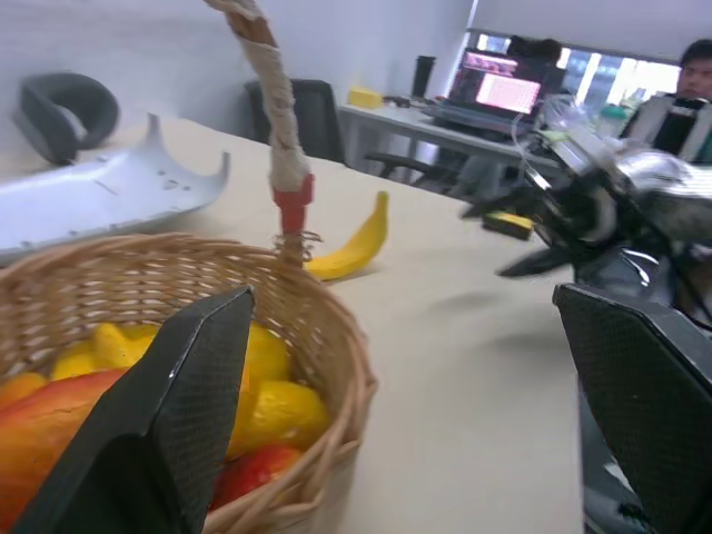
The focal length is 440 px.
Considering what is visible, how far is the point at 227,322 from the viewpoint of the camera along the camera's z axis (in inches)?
3.34

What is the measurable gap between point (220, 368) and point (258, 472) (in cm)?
12.6

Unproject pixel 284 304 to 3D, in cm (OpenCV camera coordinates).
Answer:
(-4.4, 2.1, 27.1)

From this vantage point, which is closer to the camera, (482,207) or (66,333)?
(66,333)

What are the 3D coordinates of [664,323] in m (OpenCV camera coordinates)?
(0.049, 0.008, 0.070)

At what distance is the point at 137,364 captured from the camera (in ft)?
0.218

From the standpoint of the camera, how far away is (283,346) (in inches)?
10.82

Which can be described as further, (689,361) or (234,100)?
(234,100)

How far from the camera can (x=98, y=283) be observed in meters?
0.260

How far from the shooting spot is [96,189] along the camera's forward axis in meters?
0.500

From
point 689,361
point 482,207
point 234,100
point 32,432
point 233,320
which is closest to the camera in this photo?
point 689,361

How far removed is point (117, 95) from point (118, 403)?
32.80 inches

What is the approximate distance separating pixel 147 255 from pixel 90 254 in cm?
3.1

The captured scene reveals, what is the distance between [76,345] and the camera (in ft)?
0.832

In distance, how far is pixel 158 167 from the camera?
559 mm

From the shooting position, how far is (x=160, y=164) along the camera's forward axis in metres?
0.564

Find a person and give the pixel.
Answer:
(690, 78)

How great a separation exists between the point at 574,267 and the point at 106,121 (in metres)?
0.666
